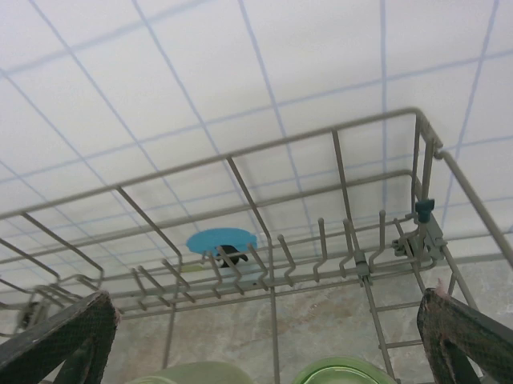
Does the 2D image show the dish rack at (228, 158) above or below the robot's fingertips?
above
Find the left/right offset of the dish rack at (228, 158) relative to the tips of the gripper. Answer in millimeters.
31 mm left
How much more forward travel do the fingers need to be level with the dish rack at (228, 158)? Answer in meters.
0.185 m
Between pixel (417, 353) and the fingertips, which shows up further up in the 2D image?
the fingertips
